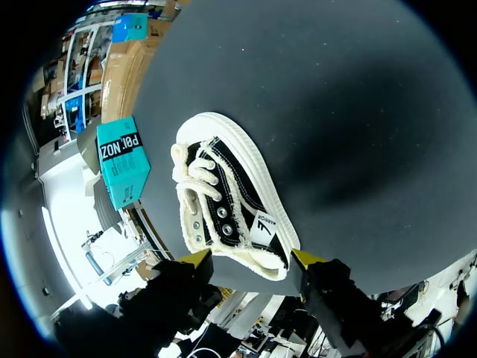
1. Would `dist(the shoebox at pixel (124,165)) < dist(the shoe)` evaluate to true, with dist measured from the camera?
no
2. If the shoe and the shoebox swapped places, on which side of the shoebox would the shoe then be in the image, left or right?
left
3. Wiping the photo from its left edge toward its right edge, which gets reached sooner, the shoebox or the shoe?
the shoebox
